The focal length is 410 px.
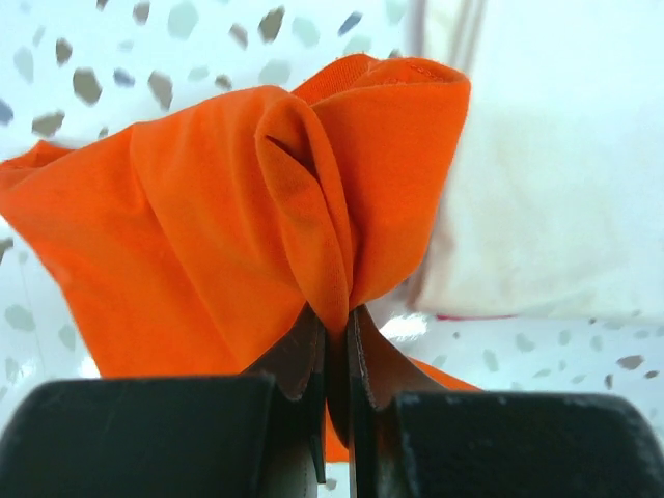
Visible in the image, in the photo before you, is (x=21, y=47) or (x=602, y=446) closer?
(x=602, y=446)

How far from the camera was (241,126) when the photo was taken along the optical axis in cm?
14.3

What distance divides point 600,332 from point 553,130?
17.2 cm

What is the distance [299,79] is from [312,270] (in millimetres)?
165

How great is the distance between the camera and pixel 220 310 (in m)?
0.18

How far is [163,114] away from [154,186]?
7.8cm

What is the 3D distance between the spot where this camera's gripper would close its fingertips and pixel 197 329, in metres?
0.09

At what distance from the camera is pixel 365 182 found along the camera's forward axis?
0.13 meters

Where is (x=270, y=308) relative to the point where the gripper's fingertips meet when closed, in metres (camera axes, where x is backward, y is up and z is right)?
(-0.017, -0.004, -0.027)

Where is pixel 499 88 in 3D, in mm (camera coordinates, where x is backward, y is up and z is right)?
(-209, 86, 82)

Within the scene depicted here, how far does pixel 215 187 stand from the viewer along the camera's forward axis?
16.1 centimetres

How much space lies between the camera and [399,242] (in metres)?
0.13

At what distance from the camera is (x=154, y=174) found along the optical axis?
17.9cm

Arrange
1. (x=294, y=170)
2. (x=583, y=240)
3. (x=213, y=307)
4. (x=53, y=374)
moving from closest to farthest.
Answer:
(x=294, y=170) < (x=213, y=307) < (x=583, y=240) < (x=53, y=374)

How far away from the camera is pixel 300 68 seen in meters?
0.24

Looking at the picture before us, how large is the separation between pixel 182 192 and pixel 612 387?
1.111ft

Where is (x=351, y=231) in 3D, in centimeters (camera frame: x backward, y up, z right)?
(-13.2, 0.8, 0.3)

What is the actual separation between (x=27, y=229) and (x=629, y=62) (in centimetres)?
32.4

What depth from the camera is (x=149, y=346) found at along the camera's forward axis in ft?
0.71

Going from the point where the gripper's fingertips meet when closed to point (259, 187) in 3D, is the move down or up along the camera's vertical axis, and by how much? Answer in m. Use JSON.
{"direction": "up", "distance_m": 0.042}

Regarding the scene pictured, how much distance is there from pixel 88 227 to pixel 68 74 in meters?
0.10

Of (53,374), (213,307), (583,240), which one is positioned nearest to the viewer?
(213,307)

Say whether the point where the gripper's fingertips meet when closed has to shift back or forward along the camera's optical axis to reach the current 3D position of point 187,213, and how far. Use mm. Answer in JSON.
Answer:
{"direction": "forward", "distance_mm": 24}

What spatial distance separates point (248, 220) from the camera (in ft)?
0.49

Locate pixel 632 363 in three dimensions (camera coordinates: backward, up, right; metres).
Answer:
(-0.312, -0.084, 0.226)

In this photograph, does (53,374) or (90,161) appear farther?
(53,374)

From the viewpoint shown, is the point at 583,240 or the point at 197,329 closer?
the point at 197,329
